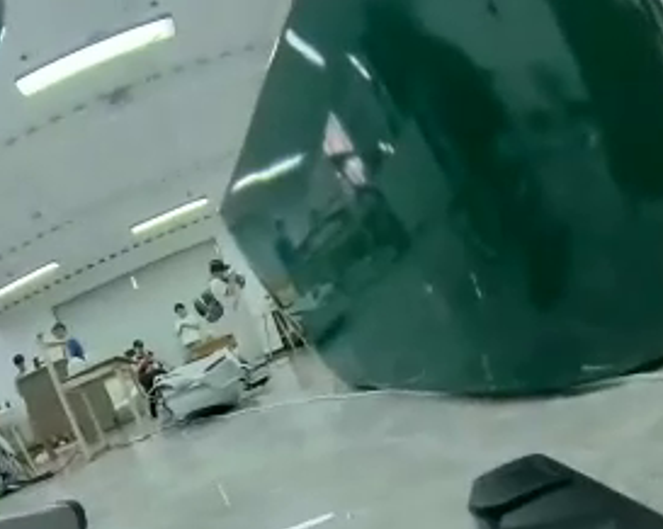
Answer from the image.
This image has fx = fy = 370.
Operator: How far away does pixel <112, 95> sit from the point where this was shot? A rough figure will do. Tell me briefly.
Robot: It's 3.2m away.
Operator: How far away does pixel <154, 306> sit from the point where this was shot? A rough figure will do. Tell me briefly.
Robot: It's 5.4m away.
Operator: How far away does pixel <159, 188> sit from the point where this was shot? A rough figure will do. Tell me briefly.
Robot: It's 5.2m away.
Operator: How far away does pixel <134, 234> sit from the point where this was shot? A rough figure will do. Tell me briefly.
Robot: It's 5.3m away.
